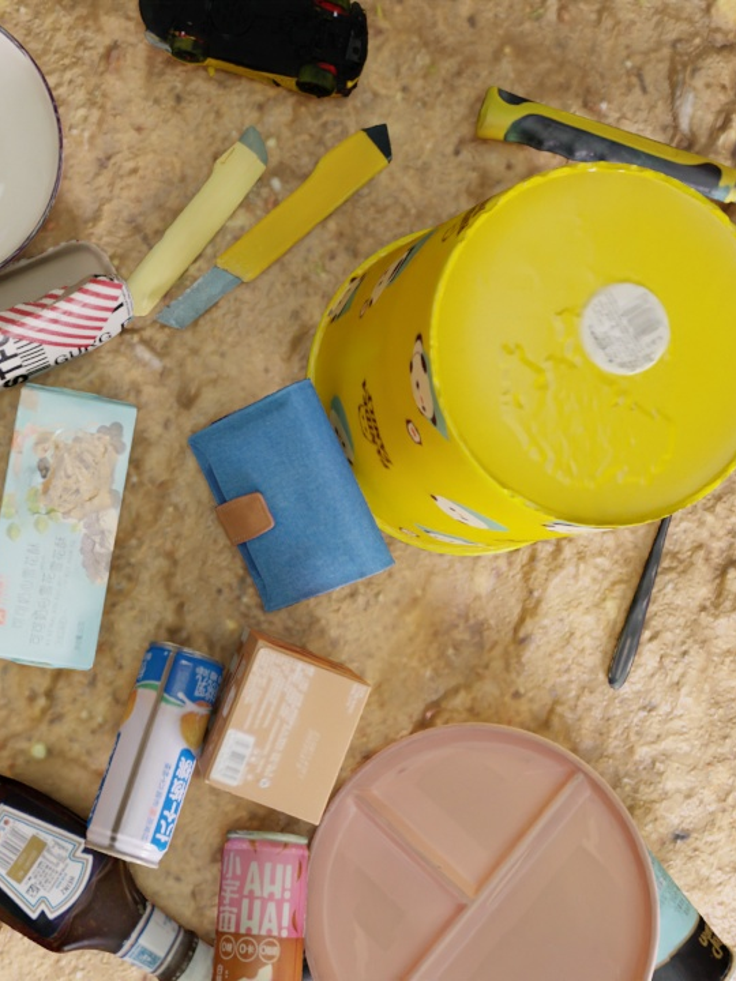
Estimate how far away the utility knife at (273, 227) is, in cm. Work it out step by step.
Opposite edges: (164, 324), (389, 132)
Actual size across the line of sight ≈ 19.8 cm
Apparent size = √((389 - 164)² + (324 - 132)²) = 296 px
Focal length ≈ 1250 px
Depth = focal length × actual size / apparent size = 1250 × 19.8 / 296 = 83.6 cm
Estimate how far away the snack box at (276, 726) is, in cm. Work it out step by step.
Opposite edges: (311, 652), (253, 801)
Actual size across the line of sight ≈ 10.2 cm
Apparent size = √((311 - 253)² + (801 - 652)²) = 160 px
Depth = focal length × actual size / apparent size = 1250 × 10.2 / 160 = 79.7 cm
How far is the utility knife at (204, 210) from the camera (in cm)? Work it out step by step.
Opposite edges: (261, 137), (132, 307)
Actual size across the line of sight ≈ 14.2 cm
Apparent size = √((261 - 132)² + (307 - 137)²) = 213 px
Depth = focal length × actual size / apparent size = 1250 × 14.2 / 213 = 83.3 cm
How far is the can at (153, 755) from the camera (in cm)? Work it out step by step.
Opposite edges: (189, 650), (120, 859)
Actual size across the line of sight ≈ 14.0 cm
Apparent size = √((189 - 120)² + (859 - 650)²) = 220 px
Depth = focal length × actual size / apparent size = 1250 × 14.0 / 220 = 79.5 cm
